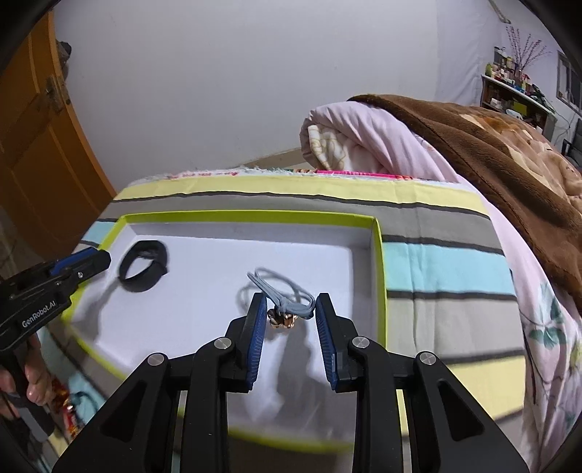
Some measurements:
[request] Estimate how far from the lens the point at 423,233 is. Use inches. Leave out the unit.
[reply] 7.0
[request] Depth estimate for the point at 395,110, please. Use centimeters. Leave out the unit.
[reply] 37.5
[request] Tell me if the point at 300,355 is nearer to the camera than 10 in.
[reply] yes
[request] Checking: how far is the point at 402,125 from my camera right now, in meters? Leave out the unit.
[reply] 0.345
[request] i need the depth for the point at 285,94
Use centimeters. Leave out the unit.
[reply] 95.4
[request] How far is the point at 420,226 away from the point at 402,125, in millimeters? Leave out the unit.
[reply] 281
